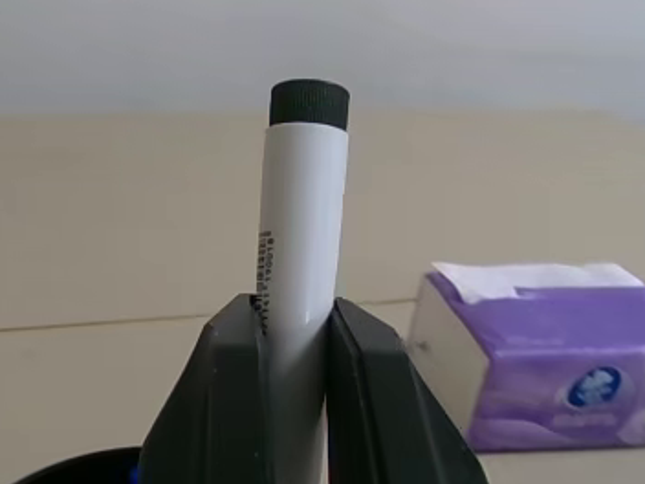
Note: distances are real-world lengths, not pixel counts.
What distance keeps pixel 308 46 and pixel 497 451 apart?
910 mm

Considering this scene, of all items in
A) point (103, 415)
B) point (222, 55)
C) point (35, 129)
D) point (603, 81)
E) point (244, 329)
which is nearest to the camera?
point (244, 329)

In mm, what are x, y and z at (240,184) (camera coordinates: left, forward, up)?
(86, 754, 60)

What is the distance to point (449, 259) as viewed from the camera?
0.619m

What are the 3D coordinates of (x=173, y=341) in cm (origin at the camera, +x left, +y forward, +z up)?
(9.5, 44.8, -6.3)

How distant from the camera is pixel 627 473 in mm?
382

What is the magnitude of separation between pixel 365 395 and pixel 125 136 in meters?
0.837

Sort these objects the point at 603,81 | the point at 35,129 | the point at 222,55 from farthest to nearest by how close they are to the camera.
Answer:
the point at 603,81, the point at 222,55, the point at 35,129

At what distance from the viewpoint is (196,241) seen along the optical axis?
60.3 centimetres

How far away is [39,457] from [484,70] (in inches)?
44.65

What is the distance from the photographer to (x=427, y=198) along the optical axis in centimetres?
76.2

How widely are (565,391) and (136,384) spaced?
228 mm

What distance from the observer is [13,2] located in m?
1.006

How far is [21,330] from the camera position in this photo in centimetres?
43.8

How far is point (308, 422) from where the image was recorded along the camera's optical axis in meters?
0.118

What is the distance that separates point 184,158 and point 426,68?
59.0 centimetres

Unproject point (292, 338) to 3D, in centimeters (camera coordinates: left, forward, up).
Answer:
(0.5, 11.9, -1.6)

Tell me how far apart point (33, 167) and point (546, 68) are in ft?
3.135

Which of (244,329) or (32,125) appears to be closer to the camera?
(244,329)

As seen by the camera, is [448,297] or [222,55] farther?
[222,55]

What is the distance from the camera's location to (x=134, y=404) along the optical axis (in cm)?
38.3

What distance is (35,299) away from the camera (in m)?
0.478
